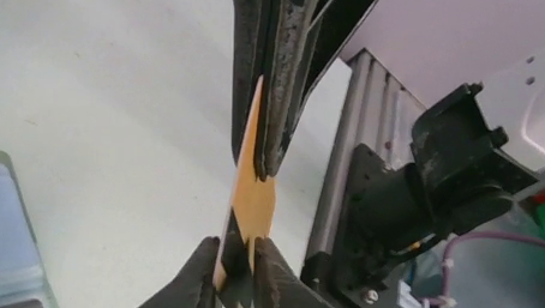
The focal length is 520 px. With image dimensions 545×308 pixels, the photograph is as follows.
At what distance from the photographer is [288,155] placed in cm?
45.8

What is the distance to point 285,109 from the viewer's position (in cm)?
12.9

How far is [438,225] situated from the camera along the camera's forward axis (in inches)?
16.14

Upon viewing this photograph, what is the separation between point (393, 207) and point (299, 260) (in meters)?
0.095

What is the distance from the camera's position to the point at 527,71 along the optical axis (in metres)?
0.364

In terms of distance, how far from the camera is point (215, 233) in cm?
35.0

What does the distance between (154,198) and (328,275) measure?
151 millimetres

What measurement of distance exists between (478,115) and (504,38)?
1.102 ft

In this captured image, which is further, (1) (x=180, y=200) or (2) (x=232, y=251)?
(1) (x=180, y=200)

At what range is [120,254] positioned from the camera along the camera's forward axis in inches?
11.44

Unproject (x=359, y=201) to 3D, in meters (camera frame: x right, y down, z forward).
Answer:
(0.076, 0.043, 0.458)

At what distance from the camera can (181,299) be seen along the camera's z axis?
94 millimetres

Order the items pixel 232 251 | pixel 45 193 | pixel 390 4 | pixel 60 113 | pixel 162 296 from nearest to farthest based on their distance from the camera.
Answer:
pixel 162 296
pixel 232 251
pixel 45 193
pixel 60 113
pixel 390 4

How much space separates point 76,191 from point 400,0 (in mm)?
509

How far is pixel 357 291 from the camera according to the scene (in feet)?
1.309

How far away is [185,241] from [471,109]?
0.229 metres

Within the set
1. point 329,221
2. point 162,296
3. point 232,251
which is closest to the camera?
point 162,296

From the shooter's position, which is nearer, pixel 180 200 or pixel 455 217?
pixel 180 200

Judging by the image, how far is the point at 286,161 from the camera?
0.451 meters

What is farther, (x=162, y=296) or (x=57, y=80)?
(x=57, y=80)

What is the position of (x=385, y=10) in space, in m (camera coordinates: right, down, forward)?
(0.143, -0.182, 0.679)

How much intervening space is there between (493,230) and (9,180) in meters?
0.576

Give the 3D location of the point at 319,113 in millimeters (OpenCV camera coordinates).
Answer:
(48, -41, 537)
